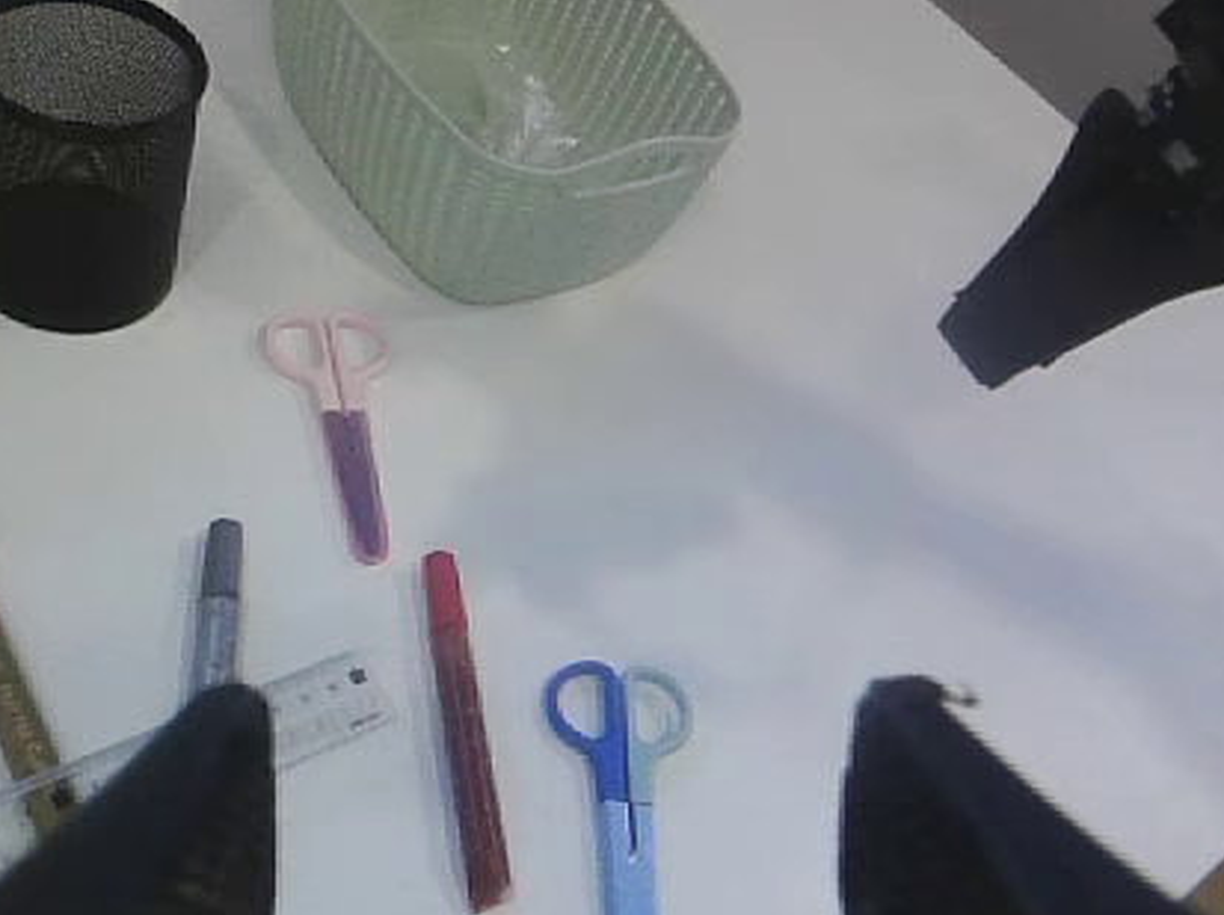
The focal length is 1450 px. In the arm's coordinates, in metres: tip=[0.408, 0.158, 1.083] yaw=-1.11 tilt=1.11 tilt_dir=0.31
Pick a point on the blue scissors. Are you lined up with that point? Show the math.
Blue scissors: at (620, 848)
Going straight down, the gripper lands: below the image
Gap right in the image: about 0.128 m
Gap up in the image: about 0.150 m
Image right, in the arm's axes = (cos(yaw), sin(yaw)) = (cos(-1.11), sin(-1.11)) = (0.445, -0.896)
Image up, in the arm's axes = (-sin(yaw), cos(yaw)) = (0.896, 0.445)
Move = gap right * image right + gap up * image up = 0.128 * (0.445, -0.896) + 0.150 * (0.896, 0.445) = (0.191, -0.048) m
New position = tip + move = (0.408, 0.158) + (0.191, -0.048) = (0.599, 0.110) m
Length of the move = sqrt(0.191^2 + (-0.048)^2) = 0.197 m
Lined up (within 0.02 m)? 0.197 >= 0.02, so no
